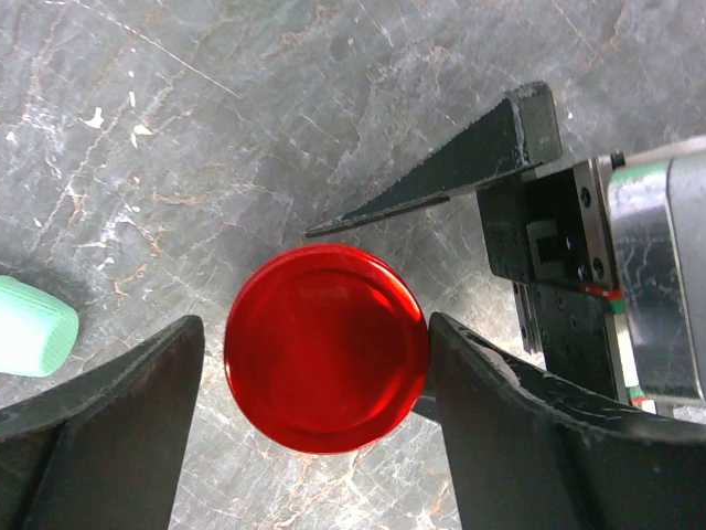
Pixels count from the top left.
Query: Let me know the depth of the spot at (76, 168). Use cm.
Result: approximately 25 cm
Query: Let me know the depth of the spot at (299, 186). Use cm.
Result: approximately 26 cm
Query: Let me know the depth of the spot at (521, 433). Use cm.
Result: approximately 8 cm
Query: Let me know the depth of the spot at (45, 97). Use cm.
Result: approximately 24 cm
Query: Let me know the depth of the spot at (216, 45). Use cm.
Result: approximately 25 cm
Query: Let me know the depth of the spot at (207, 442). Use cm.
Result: approximately 26 cm
